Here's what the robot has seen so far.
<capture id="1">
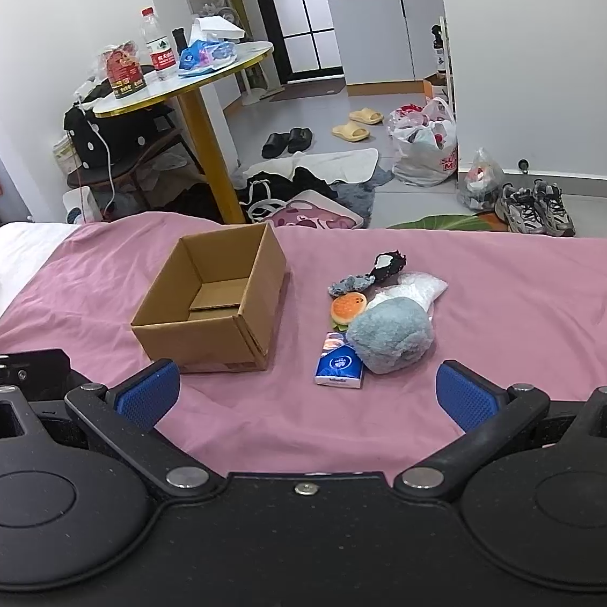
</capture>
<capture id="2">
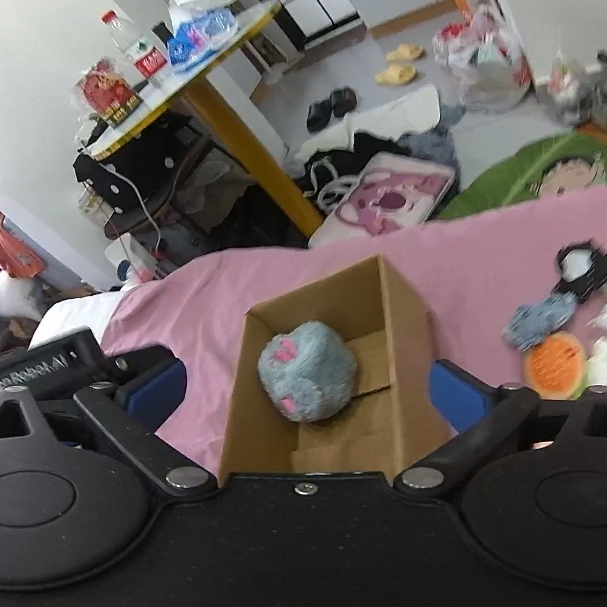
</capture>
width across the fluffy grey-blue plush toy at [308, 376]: 3.2 in
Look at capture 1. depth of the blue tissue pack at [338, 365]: 16.6 in
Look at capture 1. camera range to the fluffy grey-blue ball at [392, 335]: 15.1 in
